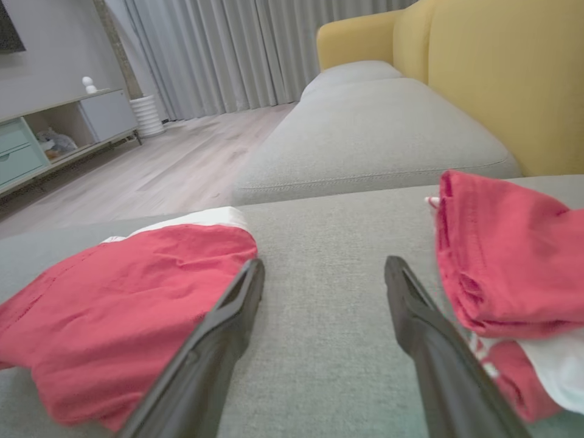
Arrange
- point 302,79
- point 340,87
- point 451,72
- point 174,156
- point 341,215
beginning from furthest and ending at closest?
point 302,79
point 174,156
point 340,87
point 451,72
point 341,215

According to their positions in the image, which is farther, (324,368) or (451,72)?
(451,72)

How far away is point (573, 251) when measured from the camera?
0.157 meters

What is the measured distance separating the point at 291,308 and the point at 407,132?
1.679ft

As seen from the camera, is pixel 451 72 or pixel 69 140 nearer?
pixel 451 72

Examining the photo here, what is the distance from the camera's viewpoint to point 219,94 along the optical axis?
11.764 ft

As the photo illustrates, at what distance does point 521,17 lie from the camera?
52.4 cm

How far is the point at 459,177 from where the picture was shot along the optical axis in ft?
0.653

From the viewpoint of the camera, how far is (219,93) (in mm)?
3579

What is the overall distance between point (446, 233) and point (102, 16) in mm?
3567

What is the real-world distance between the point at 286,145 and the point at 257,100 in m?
3.111

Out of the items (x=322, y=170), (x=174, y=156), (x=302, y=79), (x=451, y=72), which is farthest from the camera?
(x=302, y=79)

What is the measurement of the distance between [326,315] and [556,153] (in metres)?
0.498

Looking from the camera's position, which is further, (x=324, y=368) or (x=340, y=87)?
(x=340, y=87)

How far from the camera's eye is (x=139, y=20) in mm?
3379

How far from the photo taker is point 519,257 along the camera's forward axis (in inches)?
6.24

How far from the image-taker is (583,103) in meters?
0.393

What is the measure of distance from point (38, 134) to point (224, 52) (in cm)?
192.7

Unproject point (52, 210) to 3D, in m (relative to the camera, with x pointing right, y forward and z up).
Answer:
(-1.332, 1.774, 0.046)

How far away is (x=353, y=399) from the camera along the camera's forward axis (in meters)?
0.150

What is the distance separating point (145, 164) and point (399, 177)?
7.073 feet

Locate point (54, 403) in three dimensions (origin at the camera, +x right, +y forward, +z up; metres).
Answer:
(-0.123, 0.154, -0.095)

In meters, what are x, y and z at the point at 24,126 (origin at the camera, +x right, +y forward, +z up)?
(-1.603, 1.941, 0.552)
